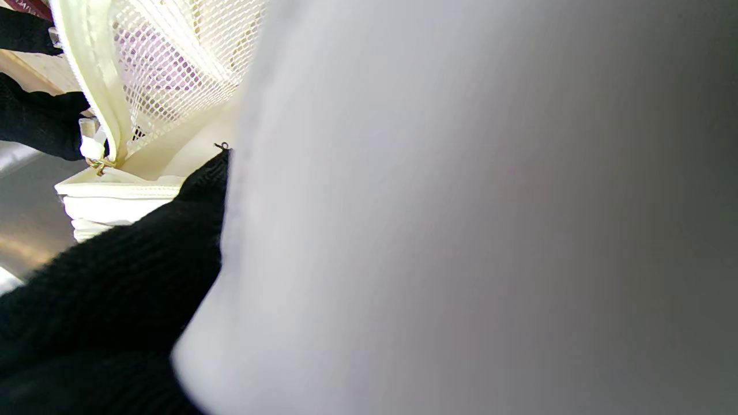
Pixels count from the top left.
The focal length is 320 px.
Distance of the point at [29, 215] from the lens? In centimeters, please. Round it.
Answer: Roughly 39 centimeters.
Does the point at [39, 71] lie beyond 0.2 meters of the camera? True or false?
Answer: True.
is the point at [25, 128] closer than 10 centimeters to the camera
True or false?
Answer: False.
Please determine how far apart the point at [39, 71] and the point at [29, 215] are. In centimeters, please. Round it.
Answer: Roughly 25 centimeters.
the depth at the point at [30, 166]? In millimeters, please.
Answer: Roughly 411 millimeters.
